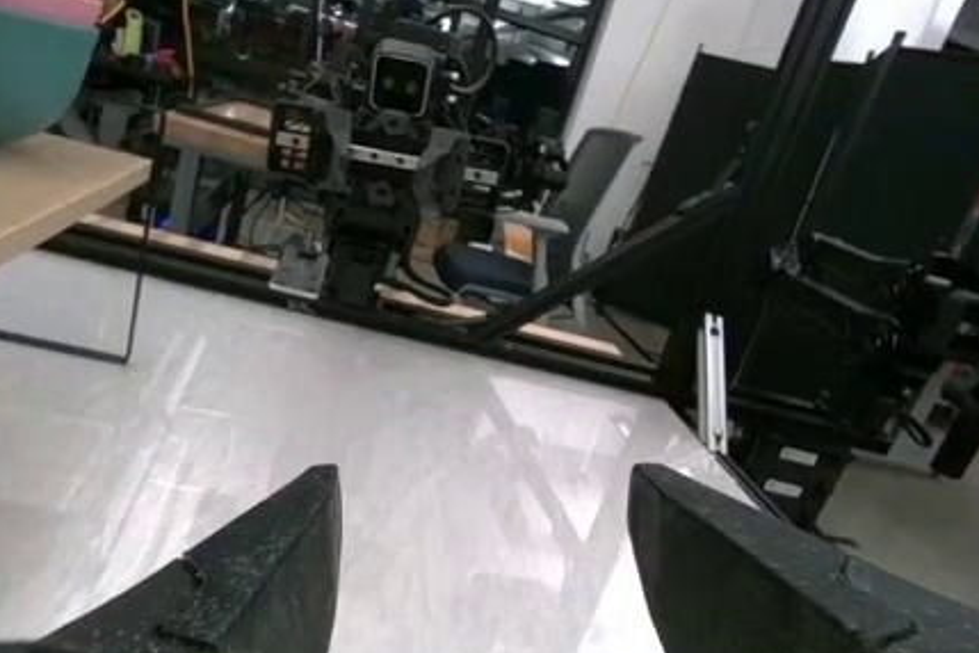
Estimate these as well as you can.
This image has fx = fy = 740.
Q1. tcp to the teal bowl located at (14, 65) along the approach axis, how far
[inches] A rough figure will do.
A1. Approximately 11 inches.

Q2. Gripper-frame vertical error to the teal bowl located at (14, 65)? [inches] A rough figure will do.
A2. Up by 3 inches.

